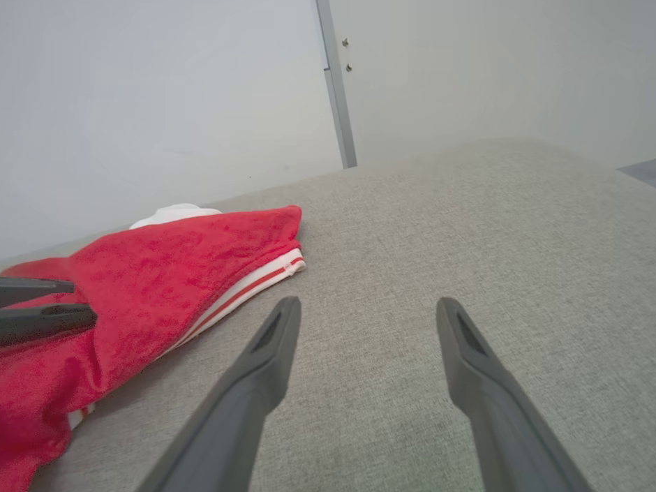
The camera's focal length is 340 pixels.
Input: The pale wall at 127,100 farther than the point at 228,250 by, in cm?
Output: 29.3
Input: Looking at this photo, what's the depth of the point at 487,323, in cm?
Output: 18.9
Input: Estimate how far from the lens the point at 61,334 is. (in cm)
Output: 18.6
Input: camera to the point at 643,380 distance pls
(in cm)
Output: 14.8
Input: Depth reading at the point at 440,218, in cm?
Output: 28.2
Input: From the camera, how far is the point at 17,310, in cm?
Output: 18.1
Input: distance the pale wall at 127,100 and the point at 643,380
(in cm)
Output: 63.5
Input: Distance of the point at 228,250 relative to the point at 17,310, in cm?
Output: 10.6
